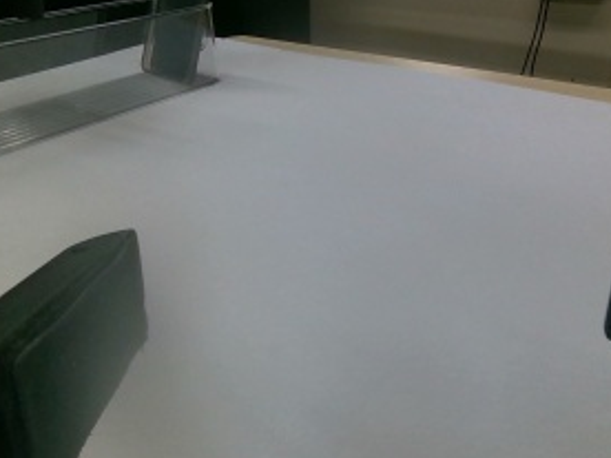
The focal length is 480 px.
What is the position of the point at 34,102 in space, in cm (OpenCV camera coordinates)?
(-19.9, -9.3, 36.1)

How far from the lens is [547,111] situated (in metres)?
0.36

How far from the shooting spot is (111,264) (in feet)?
0.25

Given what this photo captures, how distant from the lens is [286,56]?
0.55m

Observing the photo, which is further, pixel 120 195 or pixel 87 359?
pixel 120 195

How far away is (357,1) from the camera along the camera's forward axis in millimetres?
1619

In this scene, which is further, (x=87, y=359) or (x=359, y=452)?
(x=359, y=452)

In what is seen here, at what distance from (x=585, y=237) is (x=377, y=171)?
124 millimetres

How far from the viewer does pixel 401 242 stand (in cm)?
23.6

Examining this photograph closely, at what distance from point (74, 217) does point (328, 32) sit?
164.6 centimetres

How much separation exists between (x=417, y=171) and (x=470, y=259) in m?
0.09

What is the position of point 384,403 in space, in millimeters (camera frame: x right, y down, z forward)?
(26, 58, 160)

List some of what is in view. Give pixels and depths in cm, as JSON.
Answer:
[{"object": "rack", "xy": [29, 91], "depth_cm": 35.6}]

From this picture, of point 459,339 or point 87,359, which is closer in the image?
point 87,359

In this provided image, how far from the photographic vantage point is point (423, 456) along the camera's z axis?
14.4cm

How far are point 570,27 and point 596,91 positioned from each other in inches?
41.22

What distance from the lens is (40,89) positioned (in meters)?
0.36

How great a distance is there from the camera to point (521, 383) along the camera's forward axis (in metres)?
0.16
